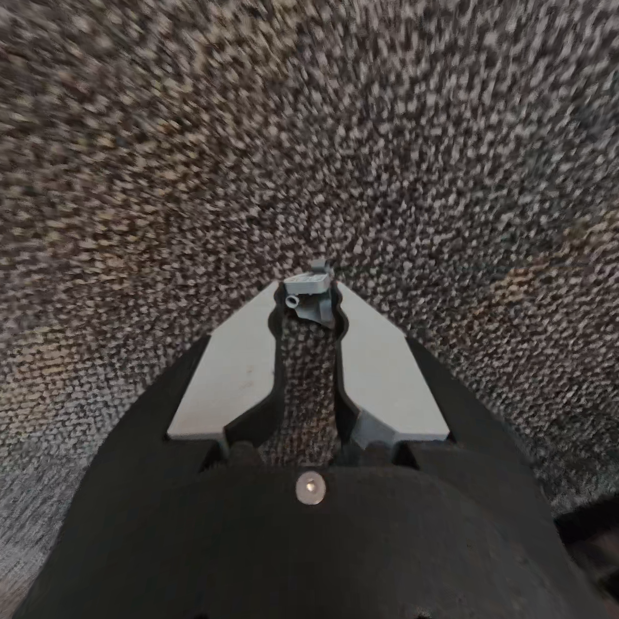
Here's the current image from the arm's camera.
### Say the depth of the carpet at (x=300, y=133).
0.120 metres

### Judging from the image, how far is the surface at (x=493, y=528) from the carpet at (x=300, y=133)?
0.146 metres

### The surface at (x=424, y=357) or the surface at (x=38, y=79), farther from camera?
The surface at (x=38, y=79)

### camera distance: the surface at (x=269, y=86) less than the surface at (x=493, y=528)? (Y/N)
N

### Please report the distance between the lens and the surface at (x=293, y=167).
0.126 metres

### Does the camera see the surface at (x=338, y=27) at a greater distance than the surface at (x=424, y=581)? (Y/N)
Y

